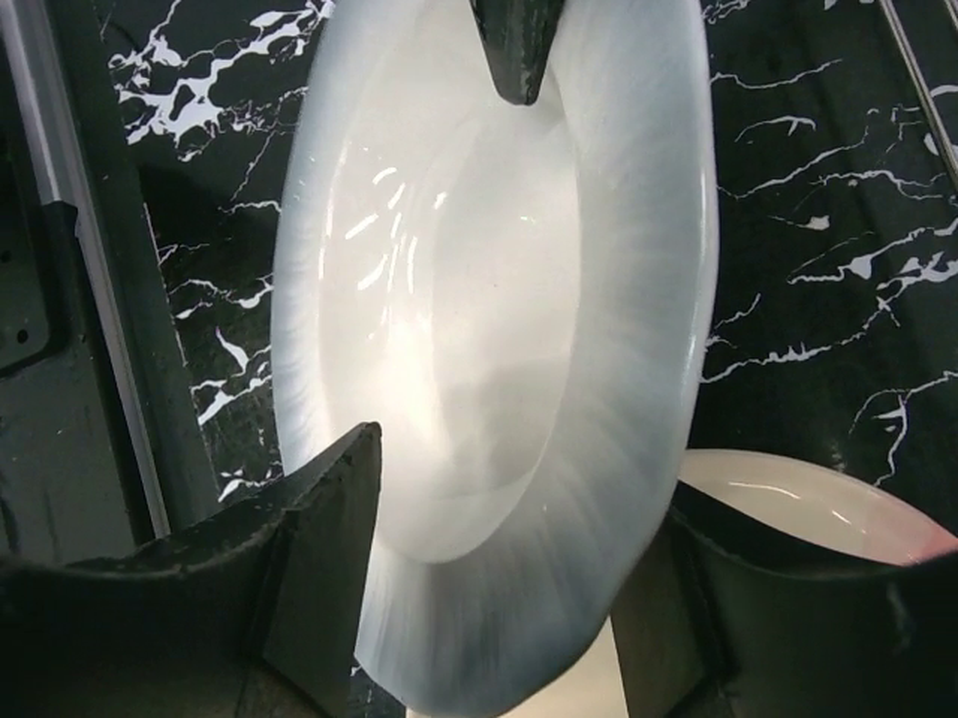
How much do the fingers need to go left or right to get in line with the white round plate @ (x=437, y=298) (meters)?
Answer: left 0.012m
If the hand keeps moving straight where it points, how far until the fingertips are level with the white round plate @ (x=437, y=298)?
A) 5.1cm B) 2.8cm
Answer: A
